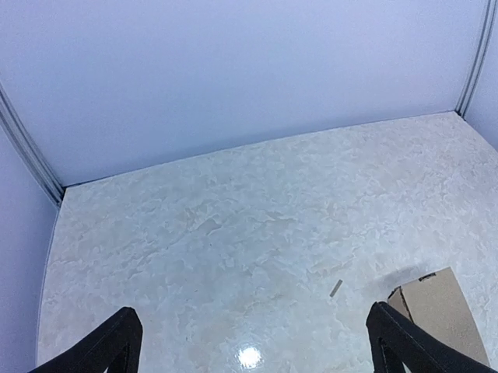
- Tell the distance of the fingers tips to the box at (431, 301). I need it in centimeters. Return JSON.
- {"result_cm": 31.0}
